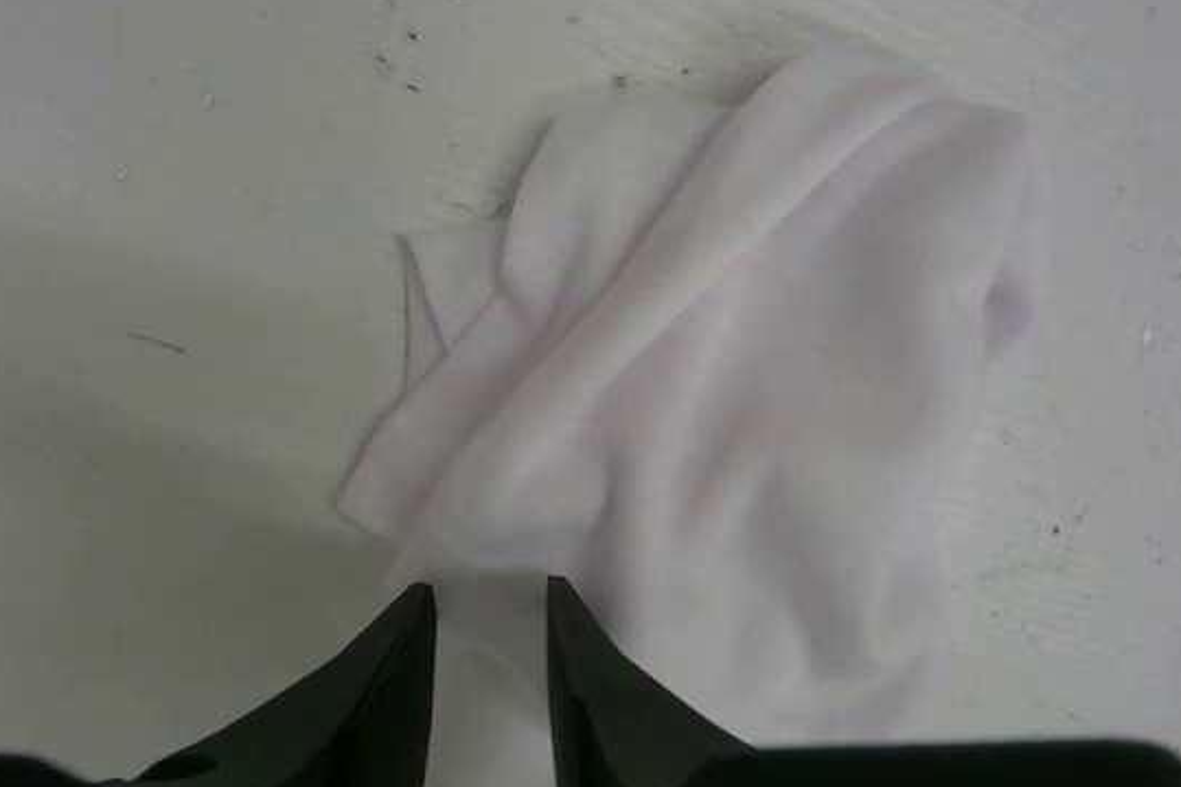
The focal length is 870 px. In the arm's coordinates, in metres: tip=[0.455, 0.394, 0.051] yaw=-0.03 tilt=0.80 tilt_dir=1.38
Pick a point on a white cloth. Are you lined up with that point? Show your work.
White cloth: at (695, 402)
Where the gripper would land, going straight down: (483, 592)
Gap right in the image ~ 0.037 m
Gap up in the image ~ 0.033 m
Image right, in the arm's axes = (cos(yaw), sin(yaw)) = (cos(-0.03), sin(-0.03)) = (1.000, -0.030)
Image up, in the arm's axes = (-sin(yaw), cos(yaw)) = (0.030, 1.000)
Move = gap right * image right + gap up * image up = 0.037 * (1.000, -0.030) + 0.033 * (0.030, 1.000) = (0.038, 0.032) m
Target = tip + move = (0.455, 0.394) + (0.038, 0.032) = (0.493, 0.426) m
Length of the move = sqrt(0.038**2 + 0.032**2) = 0.050 m
Lined up (within 0.02 m)? 0.050 >= 0.02, so no
